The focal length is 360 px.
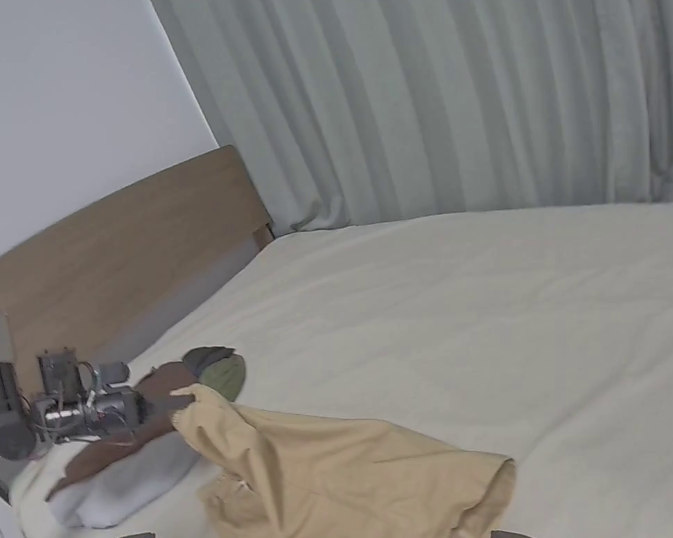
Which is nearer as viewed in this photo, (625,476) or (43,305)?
(625,476)

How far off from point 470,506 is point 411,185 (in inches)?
47.18

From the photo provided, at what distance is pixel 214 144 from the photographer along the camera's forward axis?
159.4 cm

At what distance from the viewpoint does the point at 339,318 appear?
839mm

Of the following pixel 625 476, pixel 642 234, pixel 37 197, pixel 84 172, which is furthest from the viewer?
pixel 84 172

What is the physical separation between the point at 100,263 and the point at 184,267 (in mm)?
324

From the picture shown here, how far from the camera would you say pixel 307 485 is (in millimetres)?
410

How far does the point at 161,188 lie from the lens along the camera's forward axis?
1.261 metres

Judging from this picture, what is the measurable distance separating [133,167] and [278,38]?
72.6cm

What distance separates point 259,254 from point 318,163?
0.452 m

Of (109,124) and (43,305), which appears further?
(109,124)

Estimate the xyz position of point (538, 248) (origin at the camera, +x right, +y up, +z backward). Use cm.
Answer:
(51.2, 7.1, -86.2)

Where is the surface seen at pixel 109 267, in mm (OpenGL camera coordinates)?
(-730, 33, -1053)

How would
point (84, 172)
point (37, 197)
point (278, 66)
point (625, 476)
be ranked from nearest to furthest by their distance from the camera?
point (625, 476) → point (37, 197) → point (84, 172) → point (278, 66)

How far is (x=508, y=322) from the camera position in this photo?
2.065ft

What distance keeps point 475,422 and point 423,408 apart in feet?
0.274

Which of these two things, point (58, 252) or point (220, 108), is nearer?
point (58, 252)

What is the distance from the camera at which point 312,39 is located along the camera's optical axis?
1236mm

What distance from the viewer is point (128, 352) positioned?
1.065 meters

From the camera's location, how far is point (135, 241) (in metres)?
1.145

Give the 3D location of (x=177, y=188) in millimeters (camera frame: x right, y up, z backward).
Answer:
(-599, 325, -1319)

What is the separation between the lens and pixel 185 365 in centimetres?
77.4

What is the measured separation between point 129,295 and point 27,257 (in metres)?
0.350
